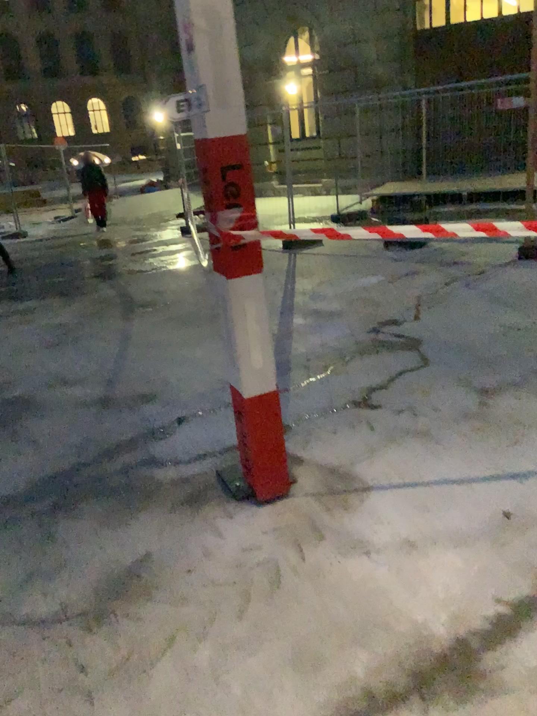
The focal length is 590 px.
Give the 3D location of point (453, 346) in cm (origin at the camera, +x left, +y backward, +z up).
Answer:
(-135, -432, 2)

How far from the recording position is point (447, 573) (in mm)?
2119

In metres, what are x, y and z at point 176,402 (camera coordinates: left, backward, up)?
(0.58, -3.76, -0.33)

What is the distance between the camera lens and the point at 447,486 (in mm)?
2629

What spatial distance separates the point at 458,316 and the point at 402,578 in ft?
10.7

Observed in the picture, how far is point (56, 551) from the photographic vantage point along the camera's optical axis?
7.91ft

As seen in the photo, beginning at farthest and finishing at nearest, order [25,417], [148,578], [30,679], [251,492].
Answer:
[25,417] → [251,492] → [148,578] → [30,679]

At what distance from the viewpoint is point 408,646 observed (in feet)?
5.99

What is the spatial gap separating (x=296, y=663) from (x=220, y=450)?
1423mm

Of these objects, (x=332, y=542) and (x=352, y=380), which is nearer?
(x=332, y=542)

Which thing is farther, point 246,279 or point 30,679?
point 246,279

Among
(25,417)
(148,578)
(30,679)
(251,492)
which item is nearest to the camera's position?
(30,679)

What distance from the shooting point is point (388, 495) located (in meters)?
2.60

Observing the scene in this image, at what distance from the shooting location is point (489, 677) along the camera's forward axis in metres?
1.71

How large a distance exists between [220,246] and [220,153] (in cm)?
33

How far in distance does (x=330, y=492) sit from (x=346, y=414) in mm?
836

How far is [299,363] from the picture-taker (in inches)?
169

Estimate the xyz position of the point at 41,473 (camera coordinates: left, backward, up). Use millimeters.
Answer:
(1149, -3031, -625)

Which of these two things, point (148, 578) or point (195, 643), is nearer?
point (195, 643)

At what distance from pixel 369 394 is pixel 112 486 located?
1.65m

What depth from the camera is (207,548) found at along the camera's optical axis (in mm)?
2352

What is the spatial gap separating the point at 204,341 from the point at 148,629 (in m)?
3.01

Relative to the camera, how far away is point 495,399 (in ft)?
11.2
